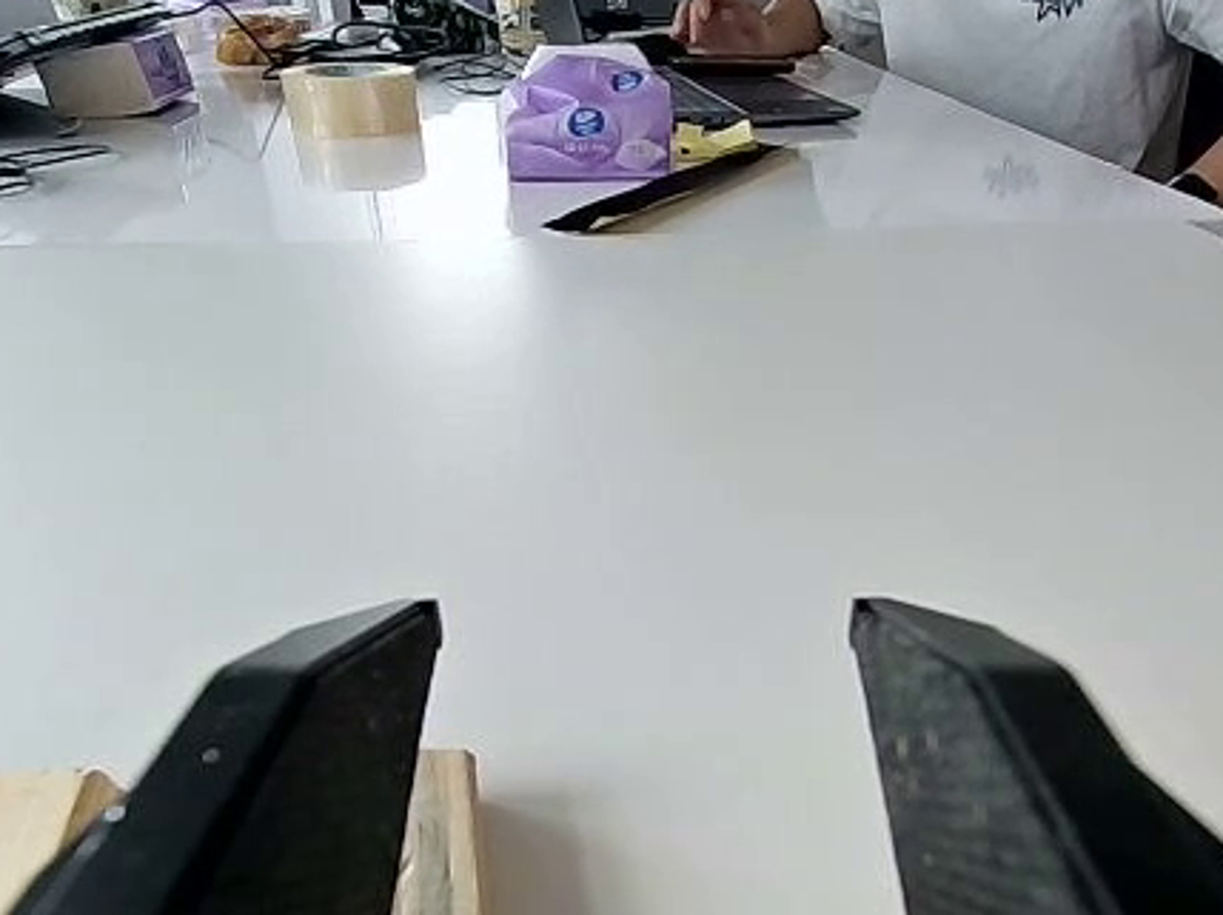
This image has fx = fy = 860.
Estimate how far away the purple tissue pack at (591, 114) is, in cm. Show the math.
True size ≈ 11.3 cm
Edge pixels: (503, 114), (671, 114)
Apparent size = 671 - 503 = 168 px
Depth = focal length · true size / apparent size = 860 · 11.3 / 168 = 57.8 cm
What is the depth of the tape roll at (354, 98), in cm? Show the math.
True size ≈ 10.7 cm
Edge pixels: (286, 101), (417, 101)
Apparent size = 417 - 286 = 131 px
Depth = focal length · true size / apparent size = 860 · 10.7 / 131 = 70.2 cm
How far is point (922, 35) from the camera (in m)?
0.95
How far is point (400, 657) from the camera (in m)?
0.09
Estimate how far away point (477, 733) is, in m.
0.19
